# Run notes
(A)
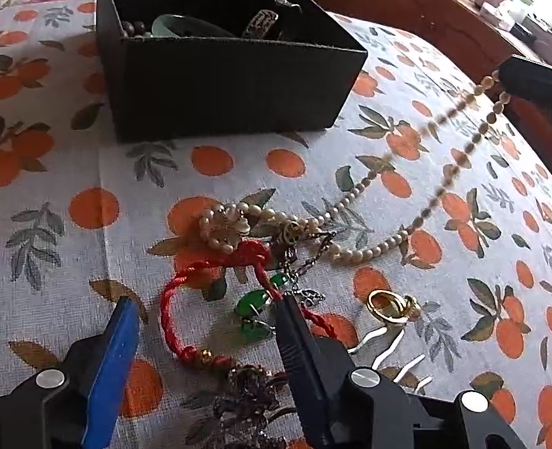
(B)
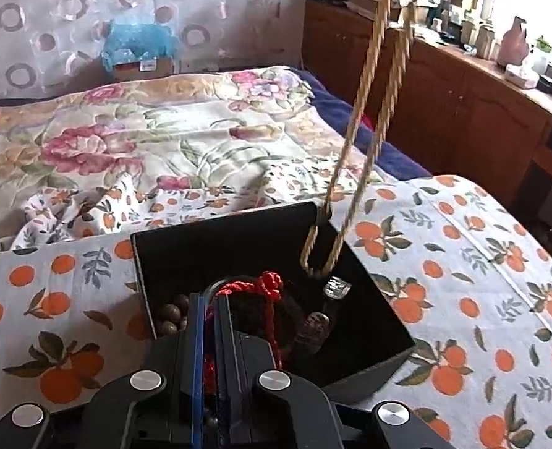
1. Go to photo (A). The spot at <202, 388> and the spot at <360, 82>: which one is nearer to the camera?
spot at <202, 388>
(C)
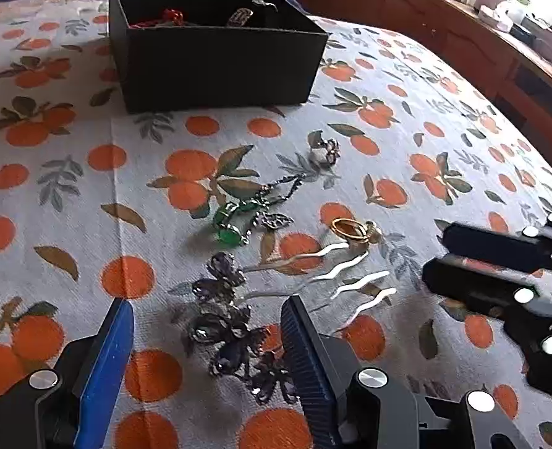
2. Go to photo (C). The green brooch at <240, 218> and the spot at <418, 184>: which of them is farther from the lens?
spot at <418, 184>
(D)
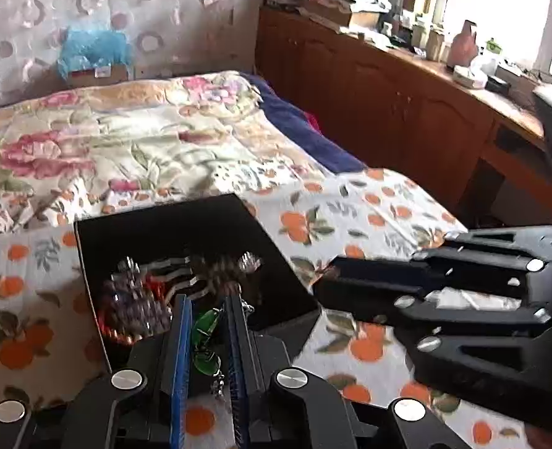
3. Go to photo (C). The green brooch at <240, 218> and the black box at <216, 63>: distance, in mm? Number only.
96
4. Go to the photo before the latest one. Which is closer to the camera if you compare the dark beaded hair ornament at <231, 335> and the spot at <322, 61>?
dark beaded hair ornament at <231, 335>
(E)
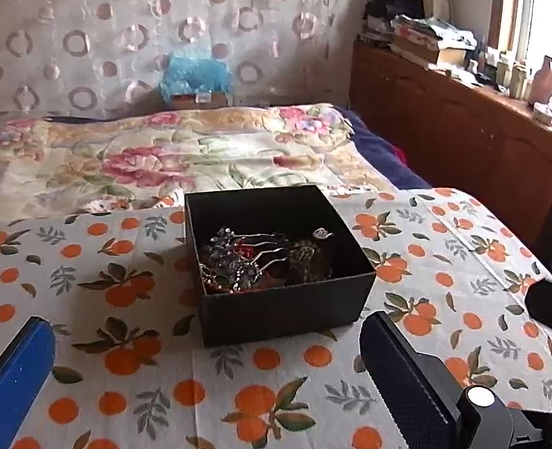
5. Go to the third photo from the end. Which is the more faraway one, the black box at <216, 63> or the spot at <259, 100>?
spot at <259, 100>
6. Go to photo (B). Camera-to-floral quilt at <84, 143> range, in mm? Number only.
919
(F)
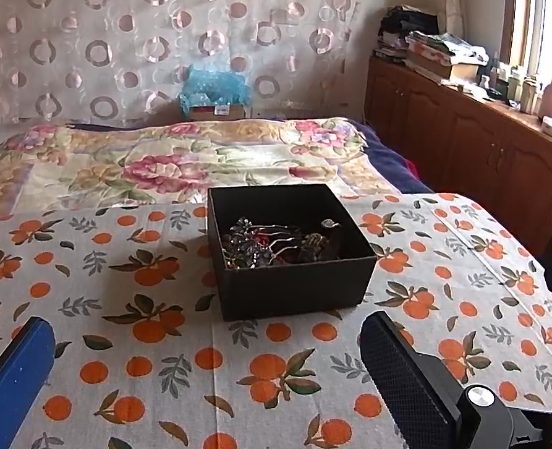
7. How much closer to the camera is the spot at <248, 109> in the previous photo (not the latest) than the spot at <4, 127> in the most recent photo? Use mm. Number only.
322
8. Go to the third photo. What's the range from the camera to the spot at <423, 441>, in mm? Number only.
64
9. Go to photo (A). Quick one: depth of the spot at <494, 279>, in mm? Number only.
202
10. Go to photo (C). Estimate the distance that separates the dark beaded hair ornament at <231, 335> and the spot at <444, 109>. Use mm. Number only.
316
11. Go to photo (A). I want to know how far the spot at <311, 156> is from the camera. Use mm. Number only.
206
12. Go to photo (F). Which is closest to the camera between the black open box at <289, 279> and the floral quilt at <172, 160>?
black open box
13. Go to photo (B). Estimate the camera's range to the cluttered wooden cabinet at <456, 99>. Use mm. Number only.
1327
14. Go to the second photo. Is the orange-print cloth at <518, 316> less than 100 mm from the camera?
nope
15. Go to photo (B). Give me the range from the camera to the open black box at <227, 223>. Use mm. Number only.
241
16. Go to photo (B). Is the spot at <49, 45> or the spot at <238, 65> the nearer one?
spot at <49, 45>
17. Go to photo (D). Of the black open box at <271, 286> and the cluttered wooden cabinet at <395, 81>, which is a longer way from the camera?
cluttered wooden cabinet
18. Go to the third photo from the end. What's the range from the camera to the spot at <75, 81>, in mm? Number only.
1502
